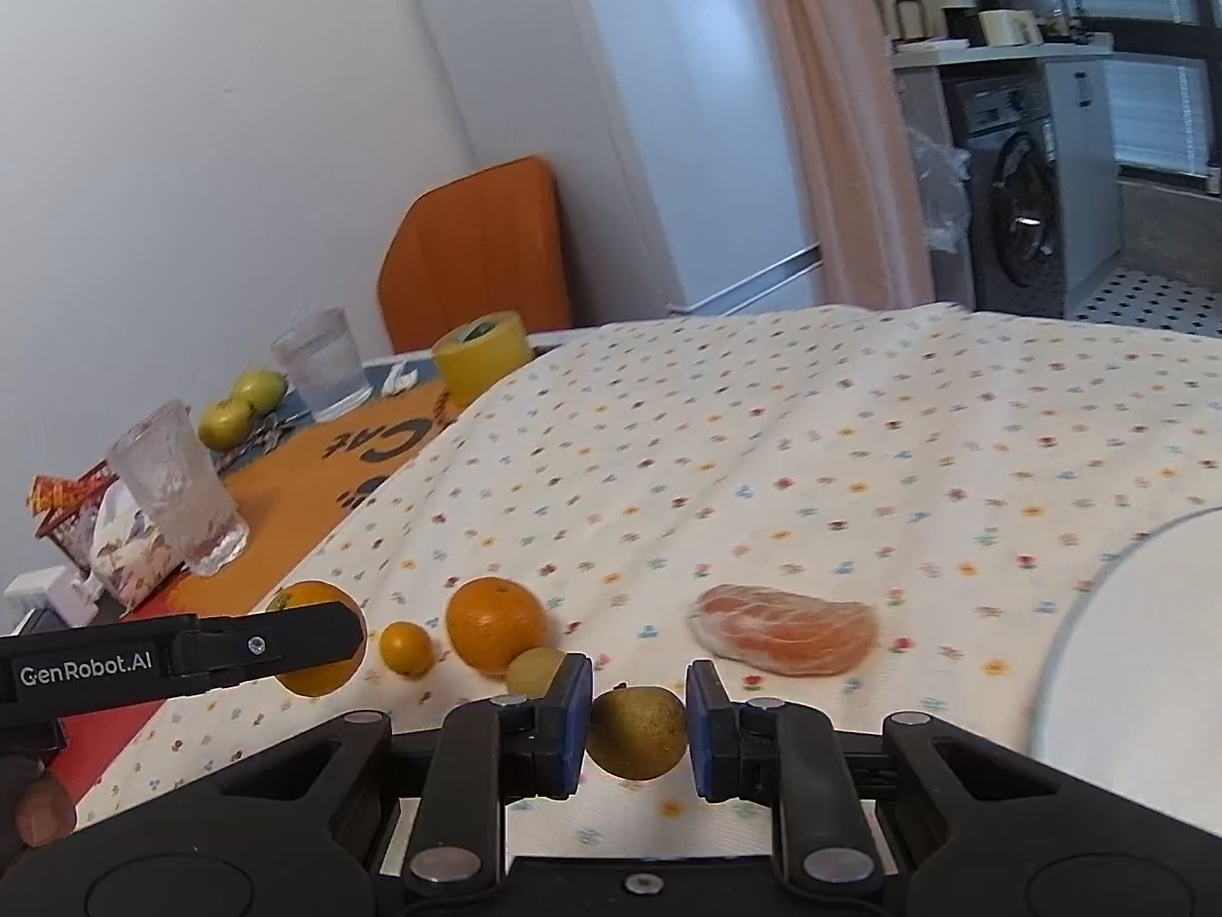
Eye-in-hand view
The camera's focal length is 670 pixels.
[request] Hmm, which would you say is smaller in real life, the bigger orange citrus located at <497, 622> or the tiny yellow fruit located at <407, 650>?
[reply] tiny yellow fruit
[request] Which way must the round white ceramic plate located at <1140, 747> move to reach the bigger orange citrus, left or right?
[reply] left
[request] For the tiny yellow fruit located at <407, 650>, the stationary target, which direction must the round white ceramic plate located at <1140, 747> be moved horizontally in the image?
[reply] left
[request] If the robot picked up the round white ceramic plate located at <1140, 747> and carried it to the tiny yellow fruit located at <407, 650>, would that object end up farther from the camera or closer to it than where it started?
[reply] farther
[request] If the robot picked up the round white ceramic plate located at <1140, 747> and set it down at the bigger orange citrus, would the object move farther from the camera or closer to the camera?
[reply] farther
